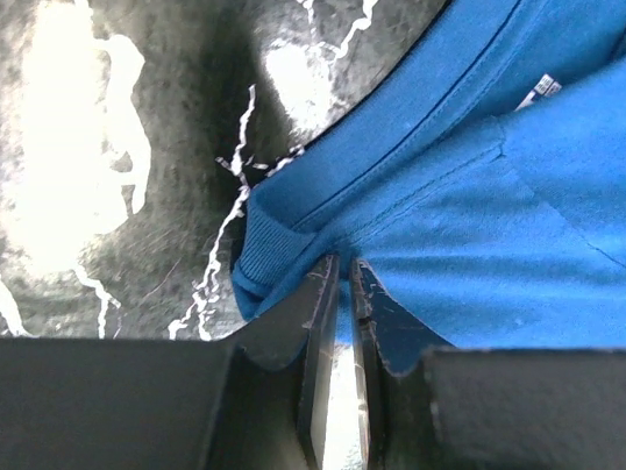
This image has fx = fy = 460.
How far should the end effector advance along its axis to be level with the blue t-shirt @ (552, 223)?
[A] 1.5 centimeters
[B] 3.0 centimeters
B
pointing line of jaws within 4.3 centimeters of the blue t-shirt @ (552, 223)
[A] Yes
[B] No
B
